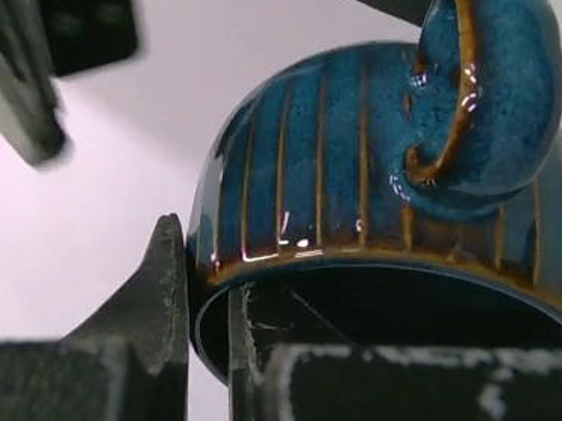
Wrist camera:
Q1. What's the depth of pixel (97, 146) in this frame? Roughly is fine. Answer in a sentence.
A1. Pixel (97, 146) lies at roughly 69 cm from the camera.

Q2. Let me know how far beyond pixel (491, 3) pixel (70, 309) sits along the viewing direction. Roughly is fine. Answer in a sentence.
A2. How much farther pixel (70, 309) is than pixel (491, 3) from the camera: 56 cm.

Q3. Along the viewing direction, how far away is pixel (403, 149)? Roughly is fine. Answer in a sentence.
A3. Pixel (403, 149) lies at roughly 10 cm from the camera.

Q4. Check: pixel (187, 158) nearer than 100 cm to camera? Answer yes or no.
A4. Yes

Q5. Now determine: pixel (203, 73) or pixel (479, 114), which is farther from the camera? Answer in a sentence.
A5. Comparing how far pixel (203, 73) and pixel (479, 114) are from the camera, the farther is pixel (203, 73).

